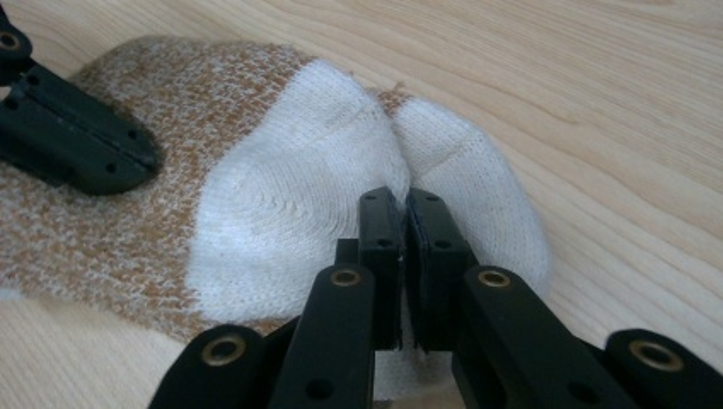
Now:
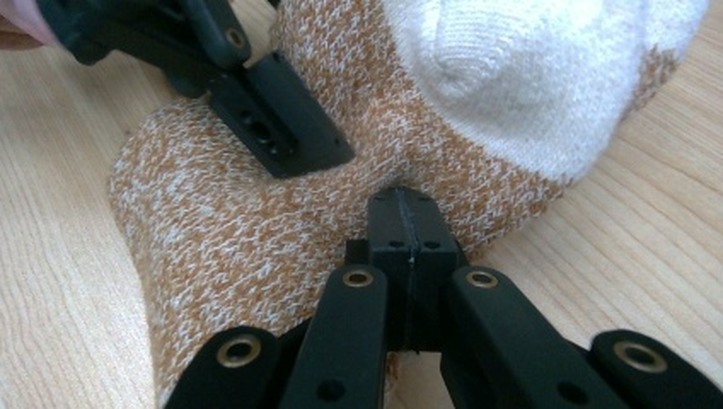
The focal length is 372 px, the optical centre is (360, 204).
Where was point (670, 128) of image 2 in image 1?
[478, 52]
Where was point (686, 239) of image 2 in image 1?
[487, 135]
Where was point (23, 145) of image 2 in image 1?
out of view
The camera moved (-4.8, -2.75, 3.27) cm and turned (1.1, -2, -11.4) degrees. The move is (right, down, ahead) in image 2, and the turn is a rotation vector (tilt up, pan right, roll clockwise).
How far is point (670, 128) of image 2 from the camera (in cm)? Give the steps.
In image 1: (478, 52)
Lens distortion: small
Without the rotation = (478, 52) rotated by (-1.1, 2, 11.4) degrees = (519, 86)
Shift in x = 519 - 670 = -151 px
Pixels from centre = 519 - 360 = 159 px
Depth = (focal length * move right - pixels from centre * move ahead) / shift = (372 * (-4.8) - 159 * 3.27) / (-151) = (-1785.6 - 519.93) / (-151) = -2305.53 / (-151) = 15.3 cm
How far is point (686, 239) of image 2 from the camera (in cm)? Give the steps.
In image 1: (487, 135)
Lens distortion: small
Without the rotation = (487, 135) rotated by (-1.1, 2, 11.4) degrees = (512, 169)
Shift in x = 512 - 686 = -174 px
Pixels from centre = 512 - 360 = 152 px
Depth = (focal length * move right - pixels from centre * move ahead) / shift = (372 * (-4.8) - 152 * 3.27) / (-174) = (-1785.6 - 497.04) / (-174) = -2282.64 / (-174) = 13.1 cm
